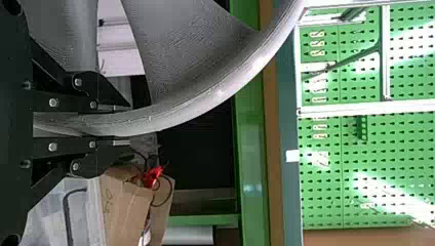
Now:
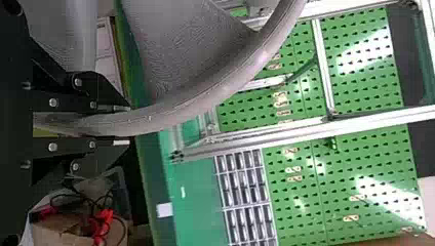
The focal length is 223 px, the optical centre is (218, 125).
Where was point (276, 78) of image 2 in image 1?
[317, 64]
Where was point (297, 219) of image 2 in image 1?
[317, 201]
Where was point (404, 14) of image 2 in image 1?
out of view
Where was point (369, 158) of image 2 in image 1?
[394, 152]
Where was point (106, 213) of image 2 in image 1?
[155, 171]
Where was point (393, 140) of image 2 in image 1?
[419, 138]
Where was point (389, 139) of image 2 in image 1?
[415, 137]
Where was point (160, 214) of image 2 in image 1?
[289, 158]
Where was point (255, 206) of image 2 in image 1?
hidden
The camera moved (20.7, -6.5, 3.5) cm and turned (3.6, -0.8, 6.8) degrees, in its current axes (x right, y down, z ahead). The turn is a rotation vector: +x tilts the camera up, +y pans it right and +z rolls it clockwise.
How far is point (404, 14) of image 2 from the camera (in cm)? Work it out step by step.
Match in image 1: out of view, so can't triangulate
Depth by eye ~ 116.8 cm
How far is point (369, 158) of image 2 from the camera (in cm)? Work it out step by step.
Match in image 1: (394, 152)
Lens distortion: small
Without the rotation = (394, 152) rotated by (-3.6, 0.8, -6.8) degrees = (403, 145)
Parallax in x = 403 - 369 = 34 px
Pixels from centre = 403 - 218 = 185 px
Depth = (focal length * move right - pixels from centre * move ahead) / parallax = (223 * 20.7 - 185 * 3.5) / 34 = (4616.1 - 647.5) / 34 = 3968.6 / 34 = 116.7 cm
